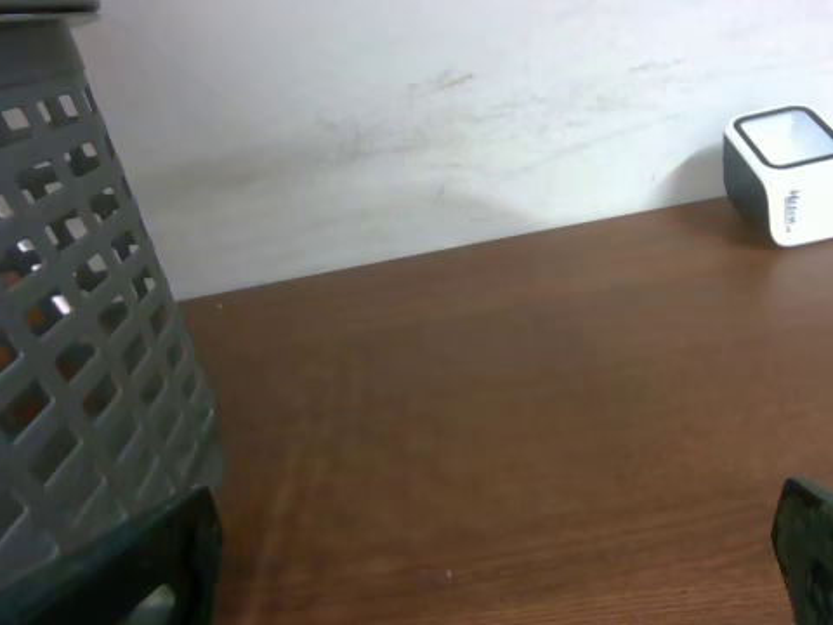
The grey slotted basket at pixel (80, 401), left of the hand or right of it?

Left.

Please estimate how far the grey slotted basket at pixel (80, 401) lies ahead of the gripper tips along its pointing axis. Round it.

Roughly 0.14 meters.

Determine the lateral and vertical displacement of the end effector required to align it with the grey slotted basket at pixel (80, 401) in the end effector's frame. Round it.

Left 0.19 meters, down 0.07 meters.

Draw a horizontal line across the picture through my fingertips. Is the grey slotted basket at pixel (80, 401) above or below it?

Above.

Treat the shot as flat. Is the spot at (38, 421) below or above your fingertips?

Above.

